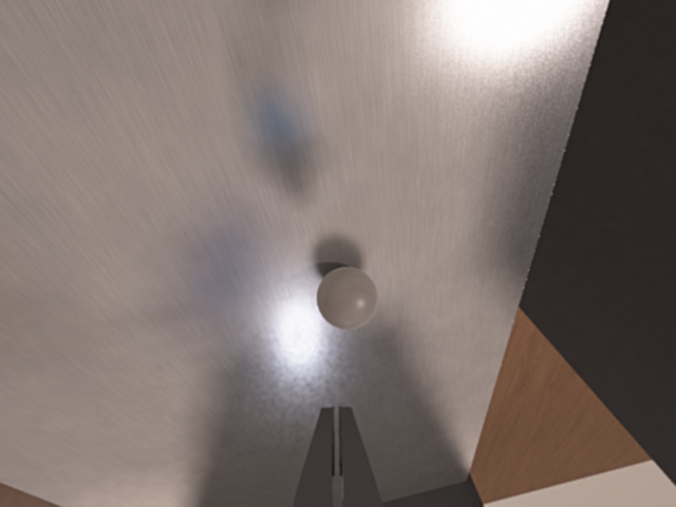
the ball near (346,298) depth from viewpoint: 19.1 centimeters
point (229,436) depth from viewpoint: 34.1 centimeters
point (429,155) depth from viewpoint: 18.3 centimeters
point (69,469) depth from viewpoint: 32.6 centimeters
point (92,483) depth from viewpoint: 35.2 centimeters
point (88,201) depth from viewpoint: 16.6 centimeters
